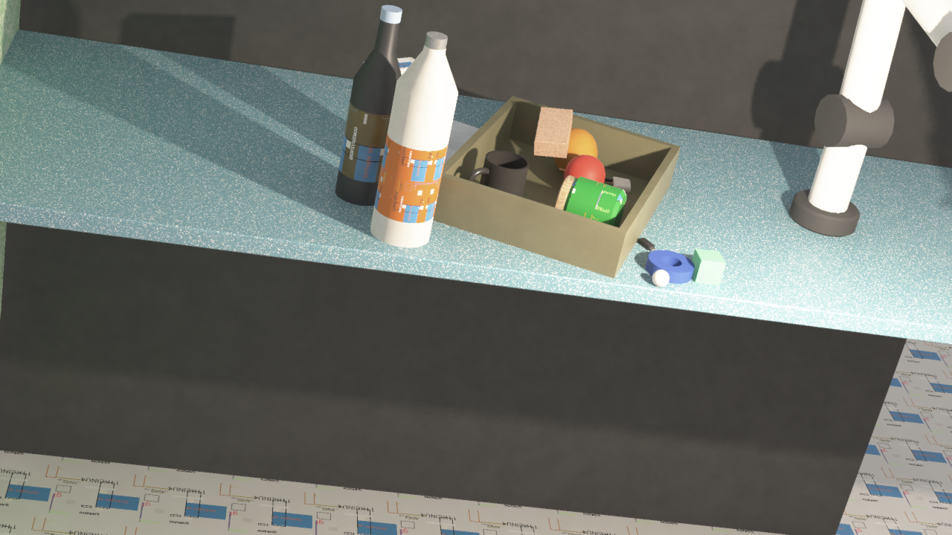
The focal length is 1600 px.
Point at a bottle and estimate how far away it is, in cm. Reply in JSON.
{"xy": [370, 115], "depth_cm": 234.7}
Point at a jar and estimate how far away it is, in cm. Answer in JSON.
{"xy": [592, 200], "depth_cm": 240.8}
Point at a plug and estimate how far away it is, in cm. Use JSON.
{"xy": [619, 183], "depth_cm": 263.5}
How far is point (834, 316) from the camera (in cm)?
240.2
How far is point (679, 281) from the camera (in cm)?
238.3
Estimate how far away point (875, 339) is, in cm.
330.6
